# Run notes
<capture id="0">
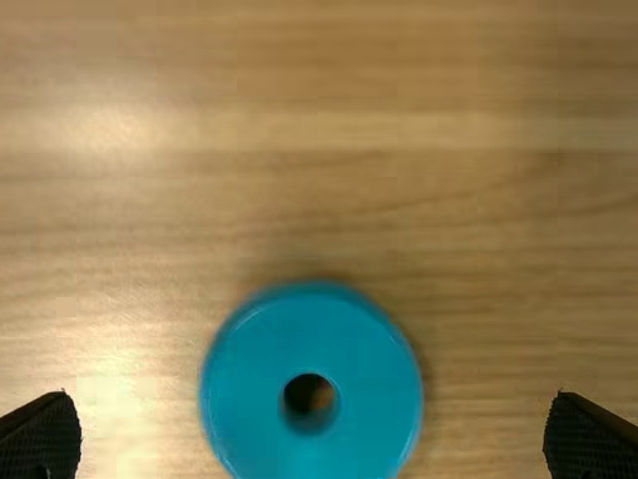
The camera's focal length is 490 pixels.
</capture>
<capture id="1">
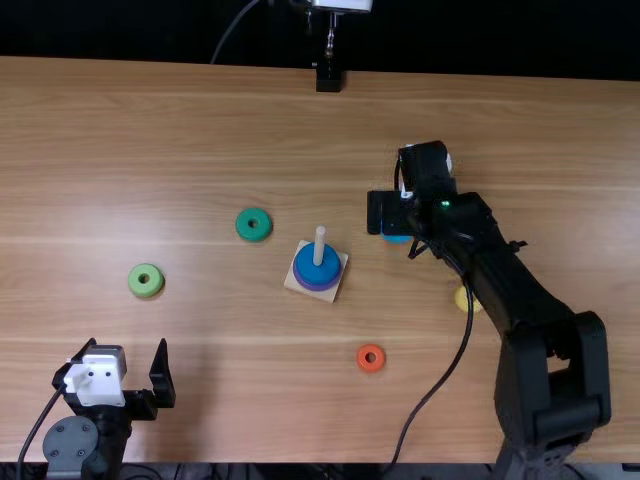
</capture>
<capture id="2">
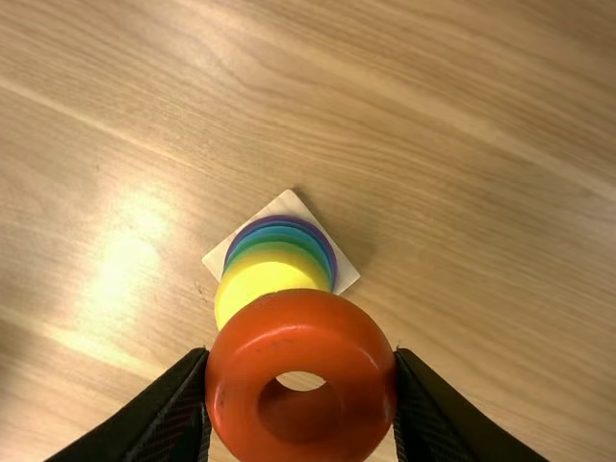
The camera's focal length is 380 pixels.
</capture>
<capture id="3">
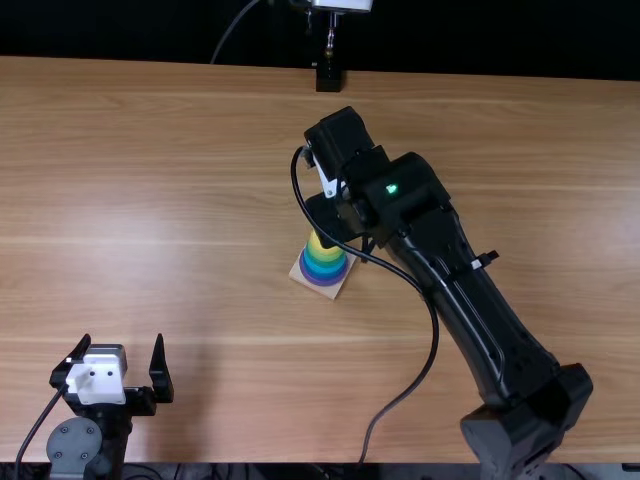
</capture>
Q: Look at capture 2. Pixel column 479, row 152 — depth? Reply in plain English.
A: Pixel column 479, row 152 sits about 28.8 cm away.
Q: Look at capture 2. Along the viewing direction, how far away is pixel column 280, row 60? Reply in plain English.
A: 27.8 cm, roughly.
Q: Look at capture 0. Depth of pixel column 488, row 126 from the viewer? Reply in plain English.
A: About 14.7 cm from the camera.
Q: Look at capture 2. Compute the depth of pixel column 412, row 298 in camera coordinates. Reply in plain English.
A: 29.6 cm, roughly.
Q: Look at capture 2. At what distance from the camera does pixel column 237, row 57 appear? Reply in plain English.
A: About 27.7 cm.
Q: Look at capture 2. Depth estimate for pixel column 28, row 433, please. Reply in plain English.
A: Its depth is about 29.6 cm.
